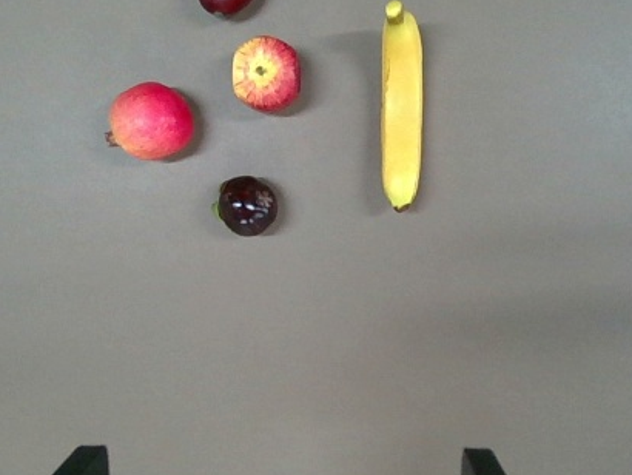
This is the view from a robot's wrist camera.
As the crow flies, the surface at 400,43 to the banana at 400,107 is 5.8 centimetres.
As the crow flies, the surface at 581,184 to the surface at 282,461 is 44.3 centimetres.
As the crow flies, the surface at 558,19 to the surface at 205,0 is 34.8 centimetres.
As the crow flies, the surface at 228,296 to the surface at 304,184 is 14.8 centimetres.
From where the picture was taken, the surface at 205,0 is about 57.9 centimetres away.
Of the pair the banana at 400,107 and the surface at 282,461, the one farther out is the surface at 282,461.
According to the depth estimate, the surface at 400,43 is 55.3 centimetres from the camera.
